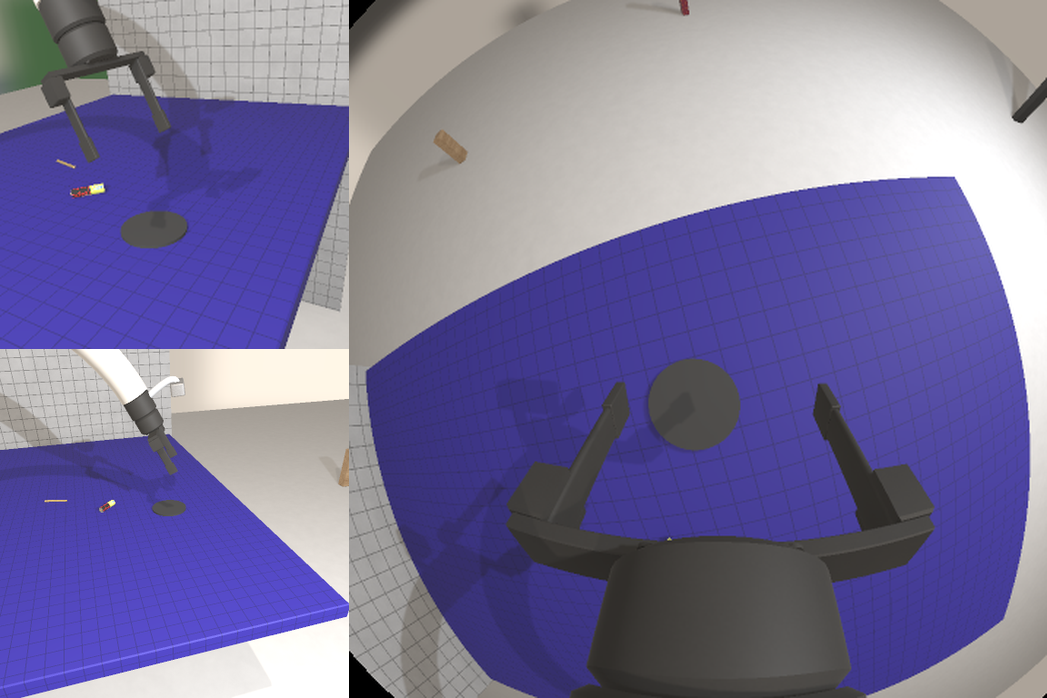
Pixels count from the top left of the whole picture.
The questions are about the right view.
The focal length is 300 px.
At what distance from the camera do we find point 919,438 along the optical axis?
24.5 centimetres

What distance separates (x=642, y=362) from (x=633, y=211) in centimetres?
94.5

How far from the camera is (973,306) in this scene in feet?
0.808

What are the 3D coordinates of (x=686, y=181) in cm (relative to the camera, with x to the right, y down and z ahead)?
(-5.0, -63.8, 102.7)

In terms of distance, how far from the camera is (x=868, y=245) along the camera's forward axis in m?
0.270

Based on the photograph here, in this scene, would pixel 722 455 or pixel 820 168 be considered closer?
pixel 722 455

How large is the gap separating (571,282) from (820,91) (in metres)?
1.564

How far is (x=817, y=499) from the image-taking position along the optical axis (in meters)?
0.255

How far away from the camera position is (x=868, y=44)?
3.300 feet

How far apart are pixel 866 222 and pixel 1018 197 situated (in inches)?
72.02

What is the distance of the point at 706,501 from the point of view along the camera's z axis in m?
0.269

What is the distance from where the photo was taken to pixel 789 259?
279 millimetres

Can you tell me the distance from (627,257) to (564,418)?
18.3 centimetres

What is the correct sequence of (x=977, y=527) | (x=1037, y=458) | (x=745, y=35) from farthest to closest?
(x=745, y=35) → (x=1037, y=458) → (x=977, y=527)

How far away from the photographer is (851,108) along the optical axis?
3.200 feet

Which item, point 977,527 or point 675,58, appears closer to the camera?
point 977,527

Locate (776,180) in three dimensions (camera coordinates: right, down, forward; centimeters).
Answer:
(28.8, -63.8, 98.4)

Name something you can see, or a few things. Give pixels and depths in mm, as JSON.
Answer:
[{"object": "coaster", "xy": [694, 405], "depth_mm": 275}]
